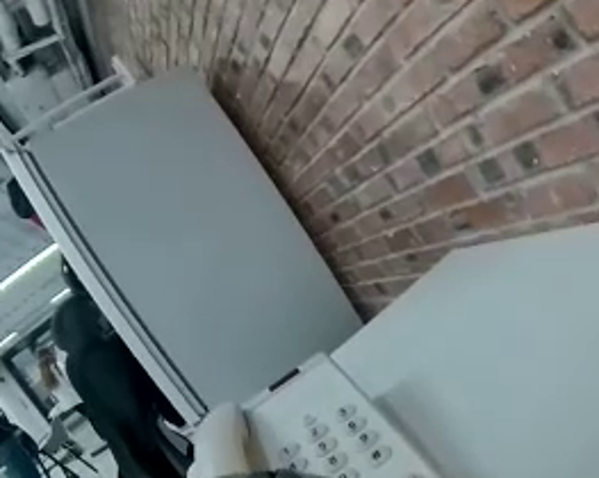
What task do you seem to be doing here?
Reaching for something on the desk

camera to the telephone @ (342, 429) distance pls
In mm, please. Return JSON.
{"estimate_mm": 246}

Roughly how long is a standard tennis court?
A standard tennis court is about 24 metres long.

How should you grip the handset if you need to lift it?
Gently, around its middle

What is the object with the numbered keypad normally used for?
It is used for calling and talking to people who are somewhere else.

